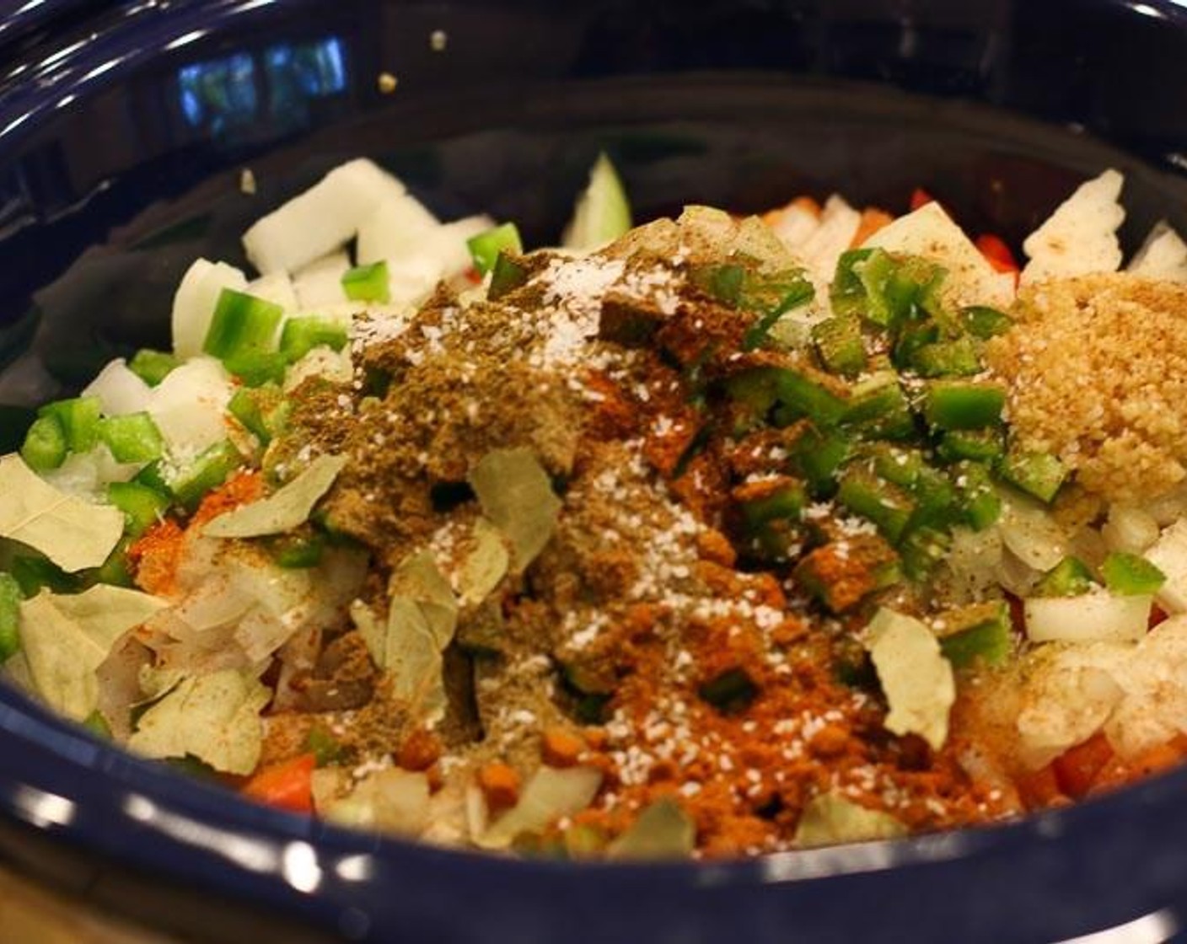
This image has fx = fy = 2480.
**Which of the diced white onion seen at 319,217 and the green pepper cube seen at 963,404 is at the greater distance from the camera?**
The diced white onion

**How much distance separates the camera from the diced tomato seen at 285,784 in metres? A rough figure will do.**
0.37 m

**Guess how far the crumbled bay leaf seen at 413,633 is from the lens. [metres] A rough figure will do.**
0.37 m

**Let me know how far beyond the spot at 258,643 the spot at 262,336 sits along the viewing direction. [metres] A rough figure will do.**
0.08 m

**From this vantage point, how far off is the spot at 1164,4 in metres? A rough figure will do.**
0.48 m

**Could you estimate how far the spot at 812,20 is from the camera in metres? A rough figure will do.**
0.50 m

